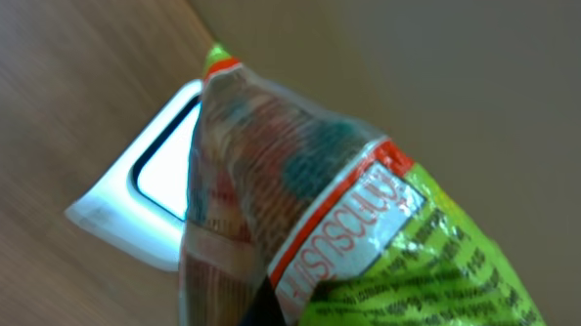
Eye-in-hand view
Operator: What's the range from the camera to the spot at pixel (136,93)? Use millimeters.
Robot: approx. 264 mm
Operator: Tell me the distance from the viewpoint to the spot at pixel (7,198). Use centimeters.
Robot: approx. 20 cm
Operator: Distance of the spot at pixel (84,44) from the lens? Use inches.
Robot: approx. 10 in
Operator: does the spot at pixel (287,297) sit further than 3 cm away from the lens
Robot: yes
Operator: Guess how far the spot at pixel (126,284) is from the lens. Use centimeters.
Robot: approx. 24 cm
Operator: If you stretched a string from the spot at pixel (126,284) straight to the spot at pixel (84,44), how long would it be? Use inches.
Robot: approx. 7 in
